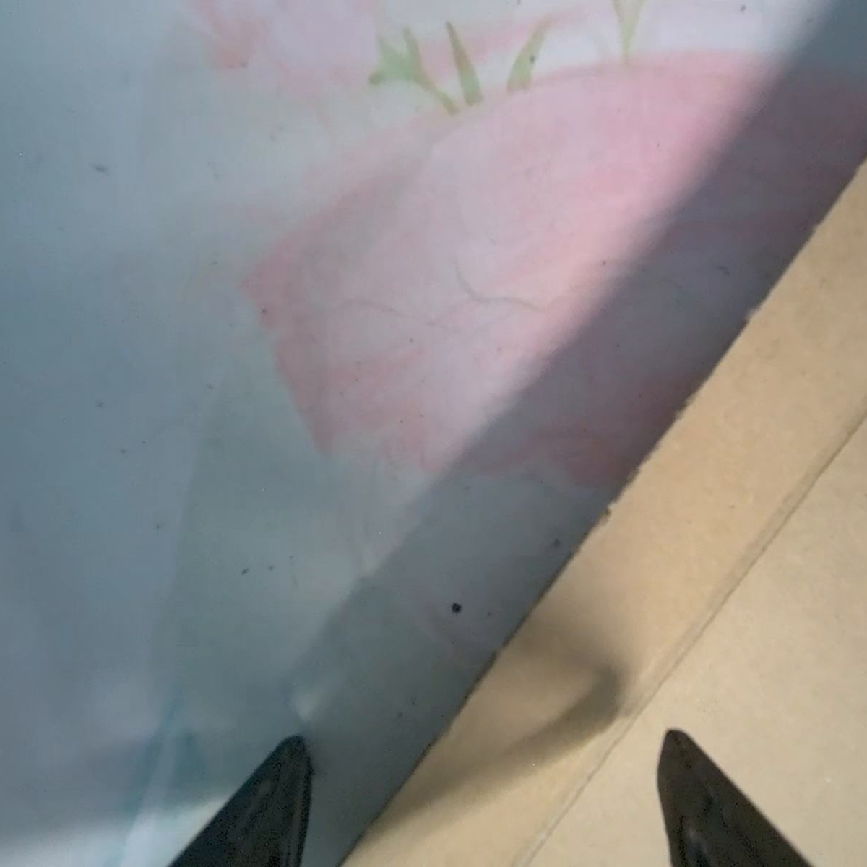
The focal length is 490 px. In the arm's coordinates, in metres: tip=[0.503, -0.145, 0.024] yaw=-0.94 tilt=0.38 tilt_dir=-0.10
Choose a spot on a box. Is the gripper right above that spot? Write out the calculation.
Box: at (858, 601)
Going straight down, the gripper lands at: (477, 756)
Error right in the picture ≈ 0.098 m
Error up in the picture ≈ 0.016 m
Picture right, in the arm's axes = (cos(yaw), sin(yaw)) = (cos(-0.94), sin(-0.94)) = (0.590, -0.808)
Picture up, in the arm's axes = (-sin(yaw), cos(yaw)) = (0.808, 0.590)
Move = error right · picture right + error up · picture up = 0.098 · (0.590, -0.808) + 0.016 · (0.808, 0.590) = (0.071, -0.070) m
New position = tip + move = (0.503, -0.145) + (0.071, -0.070) = (0.574, -0.215) m
Length of the move = √(0.071² + (-0.070)²) = 0.100 m
Lined up (within 0.02 m)? 0.100 ≥ 0.02, so no
